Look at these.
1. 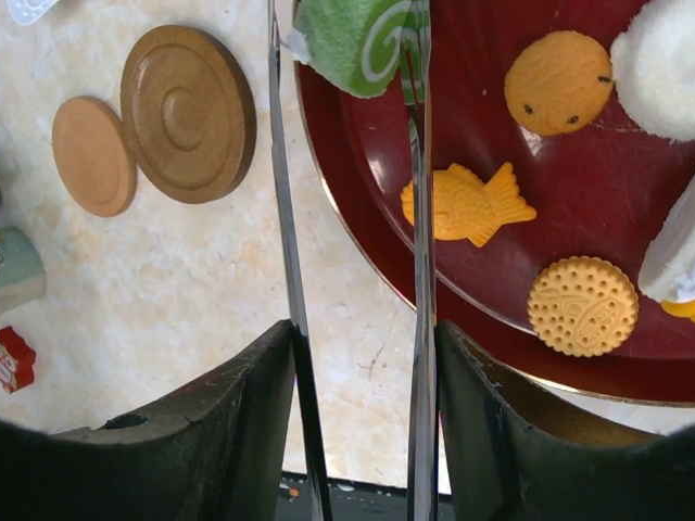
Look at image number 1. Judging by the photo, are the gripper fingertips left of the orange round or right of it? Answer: left
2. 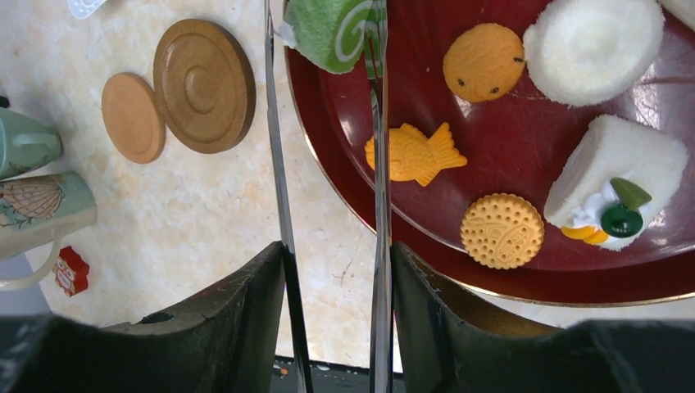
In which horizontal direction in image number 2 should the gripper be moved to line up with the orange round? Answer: right
